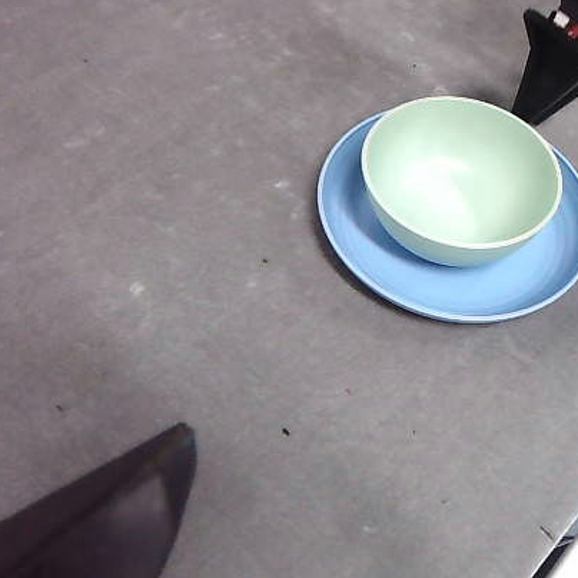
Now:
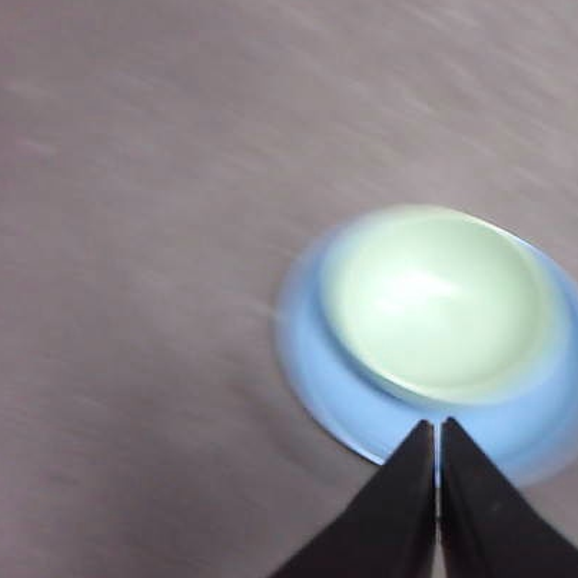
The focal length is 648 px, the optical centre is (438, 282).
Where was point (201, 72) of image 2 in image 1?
[32, 34]
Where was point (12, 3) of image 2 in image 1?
out of view
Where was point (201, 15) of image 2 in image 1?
out of view
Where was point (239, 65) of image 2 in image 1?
[75, 22]
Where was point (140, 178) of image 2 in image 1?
out of view
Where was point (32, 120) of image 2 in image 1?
out of view
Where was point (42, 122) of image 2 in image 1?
out of view
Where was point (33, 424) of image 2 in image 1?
out of view
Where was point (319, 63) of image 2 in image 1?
[166, 13]
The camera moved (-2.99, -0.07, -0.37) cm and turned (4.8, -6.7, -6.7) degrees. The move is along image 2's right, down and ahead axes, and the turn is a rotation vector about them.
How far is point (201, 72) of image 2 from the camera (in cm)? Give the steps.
Same point in image 1: (32, 34)
Lens distortion: small
Corrected for the turn = (32, 34) rotated by (-4.8, 6.7, 6.7) degrees = (166, 70)
Shift in x = 166 - 201 = -35 px
Pixels from centre = 166 - 438 = -272 px
Depth = (focal length × move right - pixels from centre × move ahead) / shift = (648 × (-2.99) - (-272) × (-0.37)) / (-35) = (-1937.52 - 100.64) / (-35) = -2038.16 / (-35) = 58.2 cm
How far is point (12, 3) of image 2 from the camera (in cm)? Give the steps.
Same point in image 1: out of view, so can't triangulate
Depth ≈ 60.2 cm
